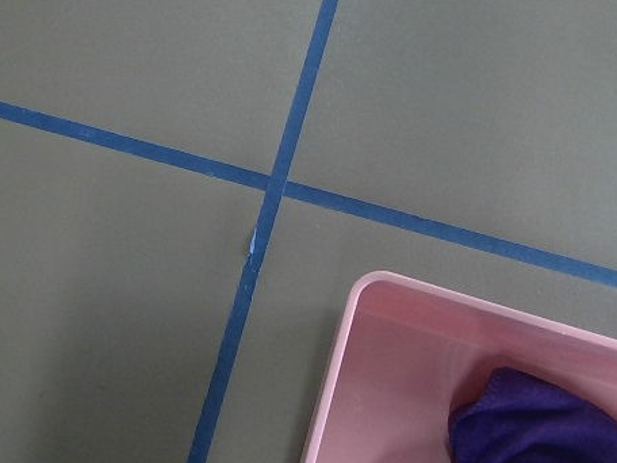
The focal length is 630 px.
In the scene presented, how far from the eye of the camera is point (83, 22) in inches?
15.50

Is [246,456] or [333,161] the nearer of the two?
[246,456]

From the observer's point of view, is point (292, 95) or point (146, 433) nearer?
point (146, 433)

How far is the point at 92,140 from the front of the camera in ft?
1.251

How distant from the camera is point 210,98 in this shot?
1.283 ft

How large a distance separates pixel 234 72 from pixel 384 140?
0.105 meters

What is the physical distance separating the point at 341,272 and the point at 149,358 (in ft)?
0.401

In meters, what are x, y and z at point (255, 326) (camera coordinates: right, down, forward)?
(-0.031, 0.056, 0.370)

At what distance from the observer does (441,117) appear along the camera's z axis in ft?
1.310

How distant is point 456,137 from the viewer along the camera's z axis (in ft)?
1.305

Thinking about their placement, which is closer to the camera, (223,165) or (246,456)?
(246,456)

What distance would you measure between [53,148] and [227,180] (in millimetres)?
109

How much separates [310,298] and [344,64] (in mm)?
152

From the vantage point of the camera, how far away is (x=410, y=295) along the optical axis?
0.965ft

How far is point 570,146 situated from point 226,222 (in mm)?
225

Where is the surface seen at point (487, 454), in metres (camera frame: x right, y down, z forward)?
(0.099, 0.122, 0.354)

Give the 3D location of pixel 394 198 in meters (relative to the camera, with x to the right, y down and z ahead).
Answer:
(0.053, -0.021, 0.389)

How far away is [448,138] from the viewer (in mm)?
397

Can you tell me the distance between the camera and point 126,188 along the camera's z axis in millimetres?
378

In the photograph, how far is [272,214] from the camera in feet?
1.252

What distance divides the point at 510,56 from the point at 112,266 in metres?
0.287
